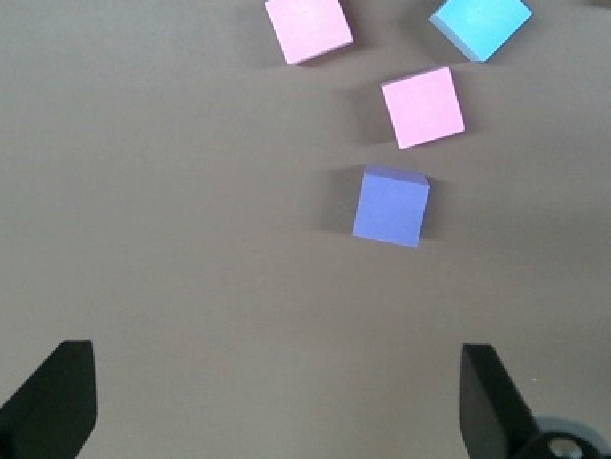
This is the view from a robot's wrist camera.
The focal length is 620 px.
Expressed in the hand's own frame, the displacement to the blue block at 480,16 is 15.4 centimeters to the right, 14.1 centimeters up and 39.7 centimeters forward.
